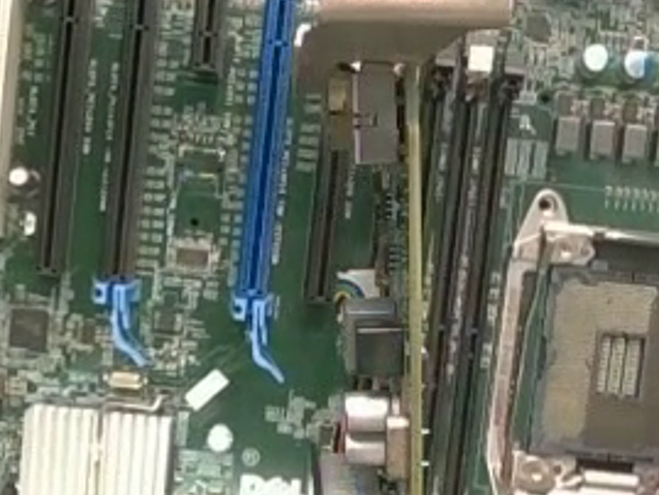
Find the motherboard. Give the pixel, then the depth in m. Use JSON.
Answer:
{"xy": [160, 290], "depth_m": 0.295}

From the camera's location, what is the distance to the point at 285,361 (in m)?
0.298

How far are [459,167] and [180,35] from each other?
0.093m

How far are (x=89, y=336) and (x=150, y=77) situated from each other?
8.1cm

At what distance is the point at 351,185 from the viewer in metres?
0.293

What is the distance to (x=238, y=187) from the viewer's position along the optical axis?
29.4 centimetres

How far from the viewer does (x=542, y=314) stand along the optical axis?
29.9 centimetres

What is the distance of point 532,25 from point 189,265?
5.02 inches

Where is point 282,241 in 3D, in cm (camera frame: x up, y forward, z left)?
(0.2, 29.5, 1.4)

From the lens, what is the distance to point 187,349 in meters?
0.296

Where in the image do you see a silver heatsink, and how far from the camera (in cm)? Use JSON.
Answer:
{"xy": [94, 476], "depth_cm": 29.1}

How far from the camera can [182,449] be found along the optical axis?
29.8 cm

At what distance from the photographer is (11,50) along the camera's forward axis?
0.281m

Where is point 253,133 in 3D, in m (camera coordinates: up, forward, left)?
(0.034, 0.286, 0.022)

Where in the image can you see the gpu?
(410, 270)

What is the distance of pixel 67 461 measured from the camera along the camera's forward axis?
0.950ft

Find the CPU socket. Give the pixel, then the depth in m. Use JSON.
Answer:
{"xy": [611, 356], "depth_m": 0.300}

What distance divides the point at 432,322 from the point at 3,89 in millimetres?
145
